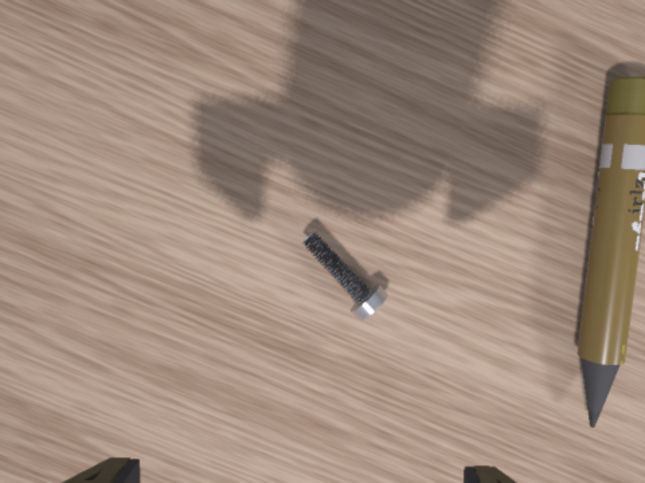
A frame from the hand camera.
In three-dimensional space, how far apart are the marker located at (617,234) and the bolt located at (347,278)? About 10.0 centimeters.
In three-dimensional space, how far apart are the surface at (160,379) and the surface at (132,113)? About 10.6 centimeters.
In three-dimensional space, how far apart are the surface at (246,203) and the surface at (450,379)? About 10.8 centimeters.
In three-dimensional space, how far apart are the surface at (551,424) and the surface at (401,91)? About 14.8 centimeters.
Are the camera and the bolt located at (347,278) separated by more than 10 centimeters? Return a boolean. true
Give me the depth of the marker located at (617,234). 21.0 centimeters from the camera.
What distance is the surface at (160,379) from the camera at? It's 24.5 centimeters away.
